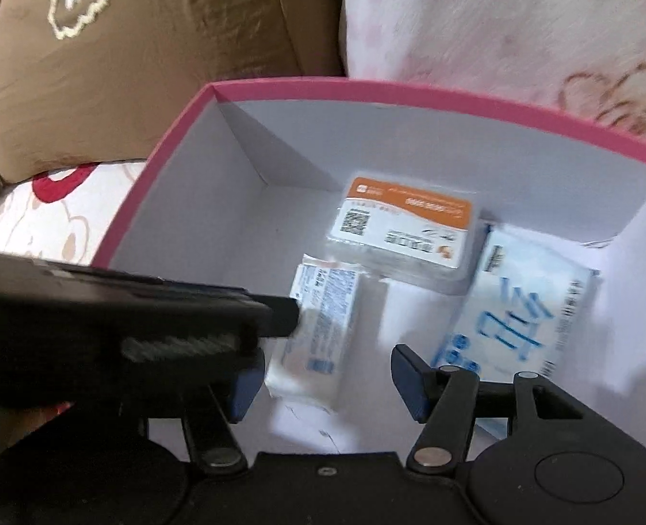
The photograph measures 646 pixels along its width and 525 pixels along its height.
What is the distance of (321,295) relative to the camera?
0.690 ft

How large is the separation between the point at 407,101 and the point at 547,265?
0.12 m

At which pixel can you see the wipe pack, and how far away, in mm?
(518,310), 177 mm

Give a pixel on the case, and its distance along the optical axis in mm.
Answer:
(403,233), 205 mm

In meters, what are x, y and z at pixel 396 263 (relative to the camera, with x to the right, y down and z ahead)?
(0.043, 0.000, 0.206)

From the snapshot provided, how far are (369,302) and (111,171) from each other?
32.5 cm

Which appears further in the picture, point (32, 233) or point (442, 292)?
point (32, 233)

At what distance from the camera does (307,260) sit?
0.22 meters

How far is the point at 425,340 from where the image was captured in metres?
0.20

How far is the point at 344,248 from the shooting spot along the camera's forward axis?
216mm

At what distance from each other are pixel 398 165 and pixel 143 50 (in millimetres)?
206

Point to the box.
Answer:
(427,99)

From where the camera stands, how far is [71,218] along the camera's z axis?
336 mm

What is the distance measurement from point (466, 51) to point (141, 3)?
21.7 cm

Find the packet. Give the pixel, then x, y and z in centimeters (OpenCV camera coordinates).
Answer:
[321, 324], at (-0.1, 3.6, 20.4)

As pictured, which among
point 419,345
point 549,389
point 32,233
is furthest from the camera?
point 32,233

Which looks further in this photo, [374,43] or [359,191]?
[359,191]

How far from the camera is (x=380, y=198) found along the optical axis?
0.22m

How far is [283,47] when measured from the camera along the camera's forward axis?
20.4 cm

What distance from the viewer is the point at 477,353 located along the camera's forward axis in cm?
17.3

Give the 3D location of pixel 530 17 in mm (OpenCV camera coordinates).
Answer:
(103, -124, 125)
